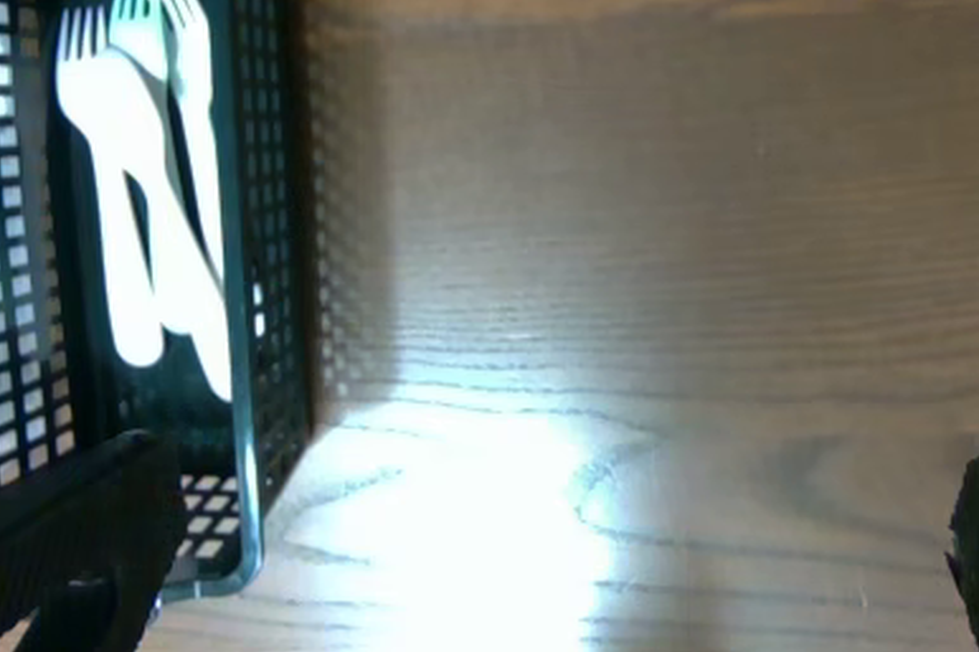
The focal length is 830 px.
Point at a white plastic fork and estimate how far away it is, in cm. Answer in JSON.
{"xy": [130, 300], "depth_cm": 36.1}
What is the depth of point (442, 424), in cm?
36.8
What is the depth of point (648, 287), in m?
0.35
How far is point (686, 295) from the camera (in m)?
0.35
